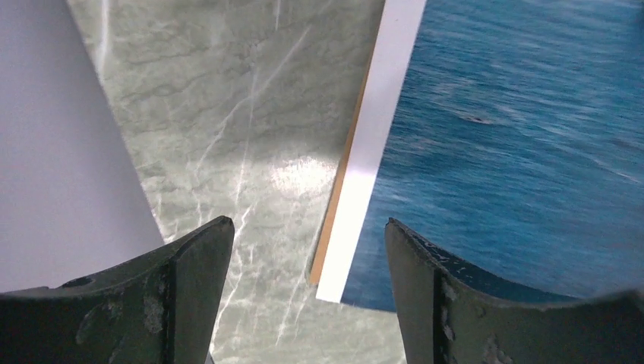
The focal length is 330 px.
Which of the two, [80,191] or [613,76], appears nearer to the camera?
[613,76]

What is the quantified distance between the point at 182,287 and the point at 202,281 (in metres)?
0.016

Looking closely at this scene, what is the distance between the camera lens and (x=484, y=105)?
0.516ft

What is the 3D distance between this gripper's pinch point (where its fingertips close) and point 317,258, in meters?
0.067

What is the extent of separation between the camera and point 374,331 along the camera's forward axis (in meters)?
0.239

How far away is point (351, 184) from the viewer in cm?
18.1

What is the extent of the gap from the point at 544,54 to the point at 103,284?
0.185m

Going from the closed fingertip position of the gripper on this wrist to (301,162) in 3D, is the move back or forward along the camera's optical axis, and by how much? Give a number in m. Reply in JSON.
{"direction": "forward", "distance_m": 0.030}

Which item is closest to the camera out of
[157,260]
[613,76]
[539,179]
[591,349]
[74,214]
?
[591,349]

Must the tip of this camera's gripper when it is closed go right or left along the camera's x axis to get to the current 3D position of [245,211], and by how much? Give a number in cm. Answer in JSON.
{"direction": "left", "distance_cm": 3.9}

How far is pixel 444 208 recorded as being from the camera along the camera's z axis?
184 millimetres

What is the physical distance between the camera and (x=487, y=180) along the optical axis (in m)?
0.175

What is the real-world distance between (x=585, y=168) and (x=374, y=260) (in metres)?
0.123

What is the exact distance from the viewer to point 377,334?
0.788 ft

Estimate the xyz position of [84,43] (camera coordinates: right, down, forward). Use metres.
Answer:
(-0.113, -0.068, 0.155)

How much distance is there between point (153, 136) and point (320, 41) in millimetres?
102

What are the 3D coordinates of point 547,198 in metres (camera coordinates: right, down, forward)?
(0.124, 0.008, 0.178)

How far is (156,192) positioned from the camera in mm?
192

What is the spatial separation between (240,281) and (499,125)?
183mm

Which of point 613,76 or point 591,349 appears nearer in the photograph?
point 591,349

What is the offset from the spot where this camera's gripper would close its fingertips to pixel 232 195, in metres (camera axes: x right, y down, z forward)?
(-0.046, -0.011, 0.042)

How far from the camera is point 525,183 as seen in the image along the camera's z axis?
175 millimetres

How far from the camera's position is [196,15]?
0.485 ft

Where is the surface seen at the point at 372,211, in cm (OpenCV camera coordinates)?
(2.9, 1.6, 18.8)

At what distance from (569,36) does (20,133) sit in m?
0.277

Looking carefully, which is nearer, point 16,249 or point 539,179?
point 539,179

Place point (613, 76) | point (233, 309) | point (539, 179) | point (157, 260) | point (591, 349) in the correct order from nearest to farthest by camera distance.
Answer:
point (591, 349) < point (157, 260) < point (613, 76) < point (539, 179) < point (233, 309)
